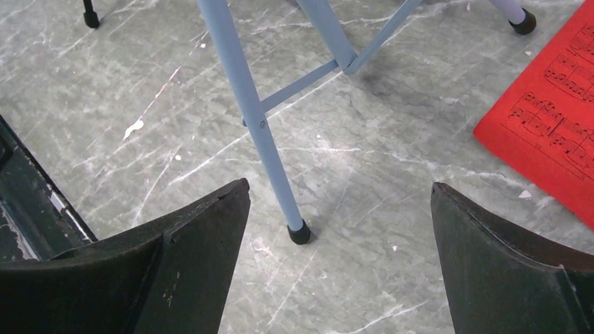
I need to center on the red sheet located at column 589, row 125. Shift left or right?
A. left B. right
B.
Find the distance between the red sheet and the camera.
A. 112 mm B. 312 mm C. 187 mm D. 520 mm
B.
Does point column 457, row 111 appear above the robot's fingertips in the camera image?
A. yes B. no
A.
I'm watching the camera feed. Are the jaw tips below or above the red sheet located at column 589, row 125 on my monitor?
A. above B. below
B.
